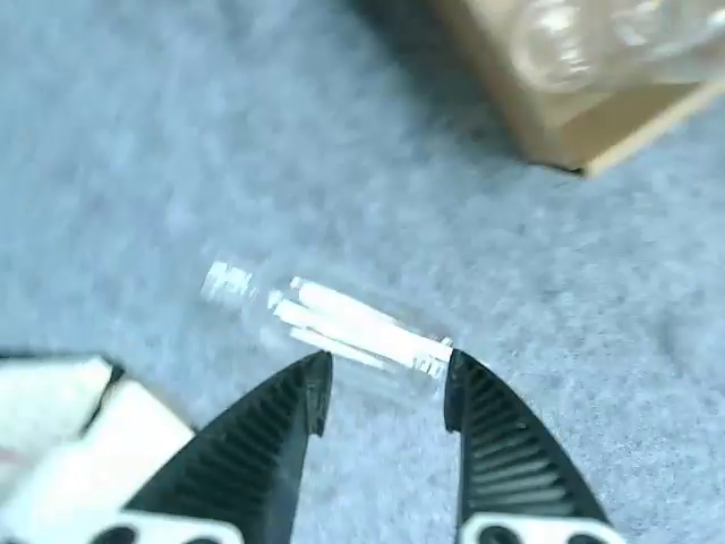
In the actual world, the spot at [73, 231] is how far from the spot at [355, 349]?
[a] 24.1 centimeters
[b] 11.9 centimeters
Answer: [b]
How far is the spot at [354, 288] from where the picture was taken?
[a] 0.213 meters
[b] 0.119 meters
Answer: [a]
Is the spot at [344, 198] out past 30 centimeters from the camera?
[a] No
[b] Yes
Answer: [a]
